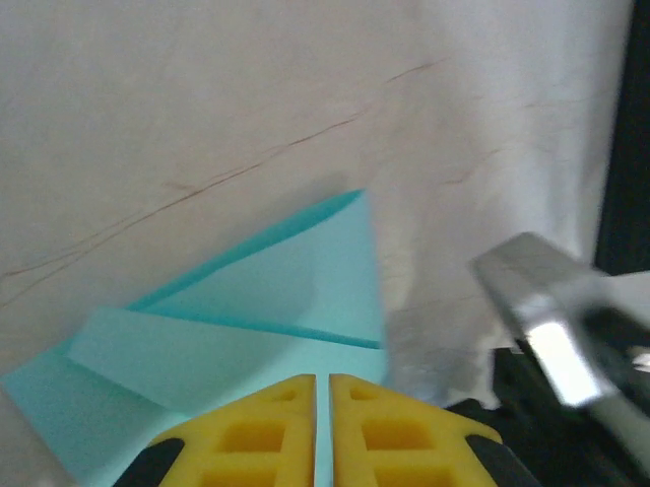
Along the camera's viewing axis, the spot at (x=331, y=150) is 5 in out.
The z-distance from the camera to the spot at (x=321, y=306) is 5 in.
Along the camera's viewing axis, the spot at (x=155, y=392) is 4 in out.
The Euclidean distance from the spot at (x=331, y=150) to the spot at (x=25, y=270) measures 3 in.
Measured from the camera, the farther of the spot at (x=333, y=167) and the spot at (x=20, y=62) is the spot at (x=333, y=167).
